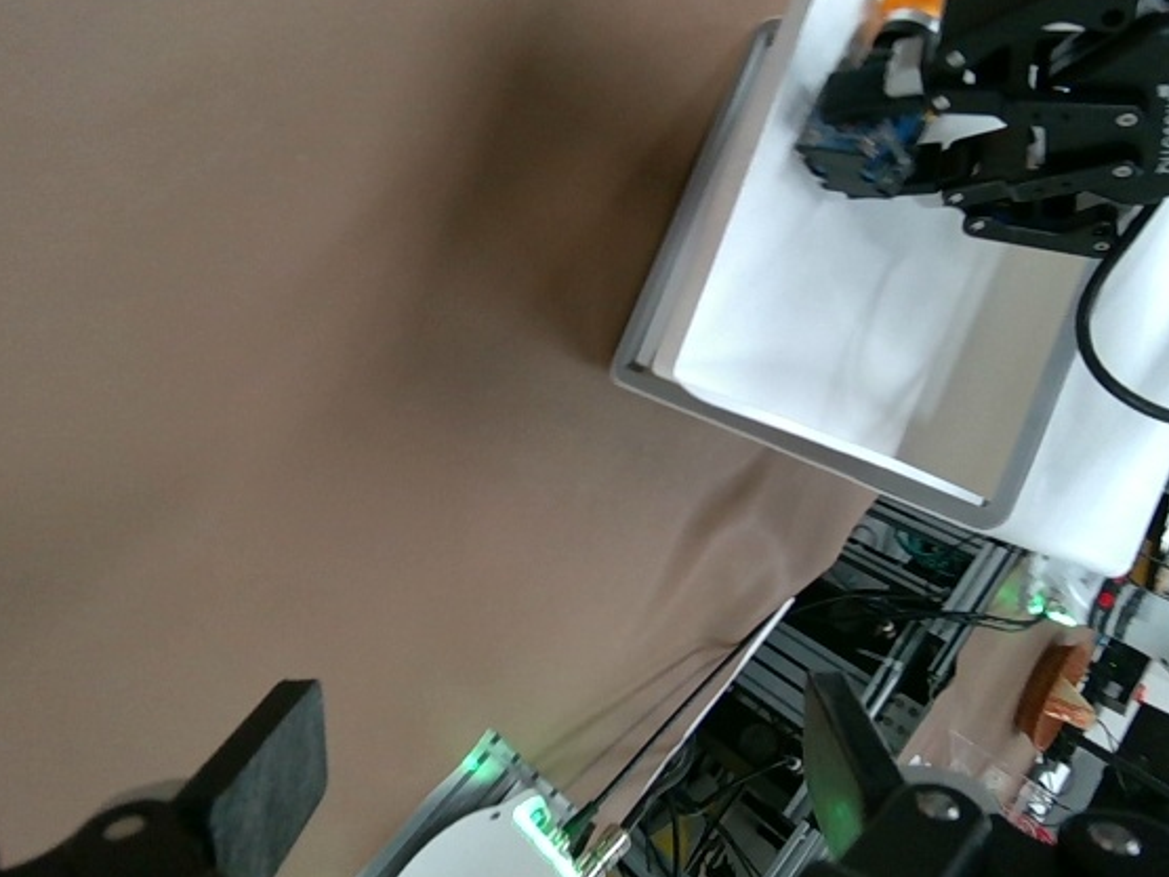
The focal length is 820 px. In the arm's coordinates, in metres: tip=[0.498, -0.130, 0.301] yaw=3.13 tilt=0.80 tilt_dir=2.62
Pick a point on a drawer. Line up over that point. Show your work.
Drawer: at (825, 337)
Spot straight below the gripper: (147, 314)
Gap right in the image ≈ 0.231 m
Gap up in the image ≈ -0.018 m
Image right, in the arm's axes = (cos(yaw), sin(yaw)) = (cos(3.13), sin(3.13)) = (-1.000, 0.012)
Image up, in the arm's axes = (-sin(yaw), cos(yaw)) = (-0.012, -1.000)
Move = gap right × image right + gap up × image up = 0.231 × (-1.000, 0.012) + (-0.018) × (-0.012, -1.000) = (-0.231, 0.021) m
Goal = tip + move = (0.498, -0.130) + (-0.231, 0.021) = (0.267, -0.109) m
Distance to move = √((-0.231)² + 0.021²) = 0.232 m
Lined up before the move (within 0.02 m)? 0.232 ≥ 0.02, so no
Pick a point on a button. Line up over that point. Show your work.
Button: at (903, 3)
Spot straight below the gripper: (147, 314)
Gap right in the image ≈ 0.254 m
Gap up in the image ≈ 0.123 m
Image right, in the arm's axes = (cos(yaw), sin(yaw)) = (cos(3.13), sin(3.13)) = (-1.000, 0.012)
Image up, in the arm's axes = (-sin(yaw), cos(yaw)) = (-0.012, -1.000)
Move = gap right × image right + gap up × image up = 0.254 × (-1.000, 0.012) + 0.123 × (-0.012, -1.000) = (-0.255, -0.120) m
Goal = tip + move = (0.498, -0.130) + (-0.255, -0.120) = (0.243, -0.250) m
Distance to move = √((-0.255)² + (-0.120)²) = 0.282 m
Lined up before the move (within 0.02 m)? 0.282 ≥ 0.02, so no
